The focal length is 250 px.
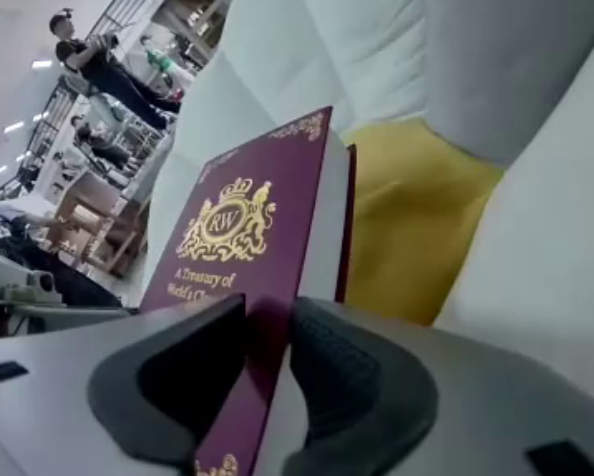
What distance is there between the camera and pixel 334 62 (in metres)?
0.318

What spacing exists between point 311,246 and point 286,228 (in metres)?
0.015

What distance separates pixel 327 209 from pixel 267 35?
0.396 meters

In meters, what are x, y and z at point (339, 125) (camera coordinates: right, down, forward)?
(0.073, -0.183, 0.385)

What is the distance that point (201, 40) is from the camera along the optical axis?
65.27 inches

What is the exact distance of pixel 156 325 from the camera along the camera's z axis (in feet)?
0.244

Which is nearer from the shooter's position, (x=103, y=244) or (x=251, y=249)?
(x=251, y=249)

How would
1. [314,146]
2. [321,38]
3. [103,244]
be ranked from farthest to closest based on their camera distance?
[103,244], [321,38], [314,146]

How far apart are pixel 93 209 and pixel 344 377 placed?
82.49 inches

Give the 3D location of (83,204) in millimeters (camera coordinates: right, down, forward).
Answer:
(-1539, -170, 1455)

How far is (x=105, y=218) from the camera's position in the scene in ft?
5.288

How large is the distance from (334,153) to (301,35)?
326 millimetres

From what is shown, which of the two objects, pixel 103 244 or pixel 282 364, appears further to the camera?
pixel 103 244

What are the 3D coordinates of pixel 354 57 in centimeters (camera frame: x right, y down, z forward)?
(8.7, -24.7, 29.1)

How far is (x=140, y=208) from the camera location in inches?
67.92

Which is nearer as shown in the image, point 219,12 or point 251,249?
point 251,249

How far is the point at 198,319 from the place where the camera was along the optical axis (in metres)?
0.083

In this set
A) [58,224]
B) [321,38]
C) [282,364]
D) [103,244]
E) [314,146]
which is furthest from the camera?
[103,244]

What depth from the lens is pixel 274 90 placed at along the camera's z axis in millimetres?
396

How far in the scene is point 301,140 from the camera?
138mm

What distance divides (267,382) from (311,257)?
0.058 metres

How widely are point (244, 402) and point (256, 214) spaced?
91mm

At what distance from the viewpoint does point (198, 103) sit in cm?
46.0
